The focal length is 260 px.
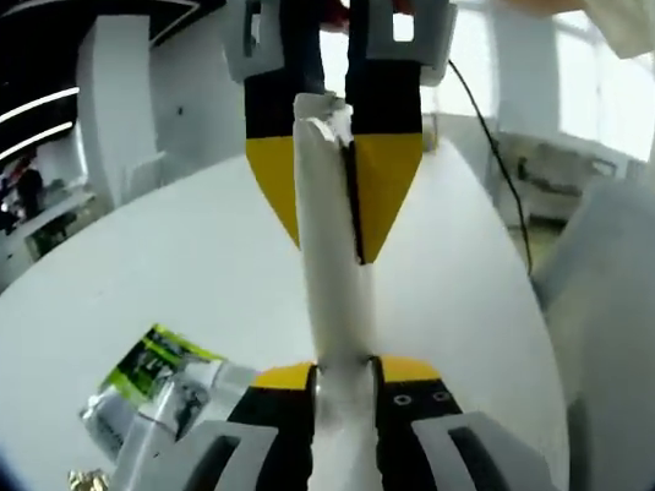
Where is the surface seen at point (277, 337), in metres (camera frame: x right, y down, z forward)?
(-0.049, 0.088, 0.238)

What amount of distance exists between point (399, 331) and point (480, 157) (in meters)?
2.356

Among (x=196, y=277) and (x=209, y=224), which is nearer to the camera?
(x=196, y=277)

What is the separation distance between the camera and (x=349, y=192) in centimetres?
8.2

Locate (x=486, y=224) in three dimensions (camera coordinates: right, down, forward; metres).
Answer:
(0.281, -0.036, 0.401)

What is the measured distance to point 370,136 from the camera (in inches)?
2.80

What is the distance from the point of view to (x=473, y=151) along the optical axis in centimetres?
198.4

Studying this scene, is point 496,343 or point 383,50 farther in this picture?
point 496,343

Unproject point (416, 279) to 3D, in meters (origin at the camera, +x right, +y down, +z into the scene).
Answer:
(0.106, 0.041, 0.296)

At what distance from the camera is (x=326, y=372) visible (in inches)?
4.28

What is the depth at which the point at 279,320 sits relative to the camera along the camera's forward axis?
25.9cm

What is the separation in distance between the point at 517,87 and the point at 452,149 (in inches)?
56.80

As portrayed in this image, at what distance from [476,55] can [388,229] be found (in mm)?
2543

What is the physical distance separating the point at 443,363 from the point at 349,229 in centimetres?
17.4

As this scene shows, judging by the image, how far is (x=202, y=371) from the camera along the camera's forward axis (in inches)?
6.86

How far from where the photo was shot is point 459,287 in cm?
27.3

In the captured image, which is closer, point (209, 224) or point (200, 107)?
point (209, 224)

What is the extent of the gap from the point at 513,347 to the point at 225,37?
295 millimetres

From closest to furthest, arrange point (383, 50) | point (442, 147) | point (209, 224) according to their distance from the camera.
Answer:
1. point (383, 50)
2. point (209, 224)
3. point (442, 147)

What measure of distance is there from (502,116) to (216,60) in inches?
120.22

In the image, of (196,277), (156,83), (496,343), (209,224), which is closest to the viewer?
(496,343)

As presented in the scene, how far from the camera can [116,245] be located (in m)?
0.472

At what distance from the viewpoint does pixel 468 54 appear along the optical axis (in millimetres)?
1575
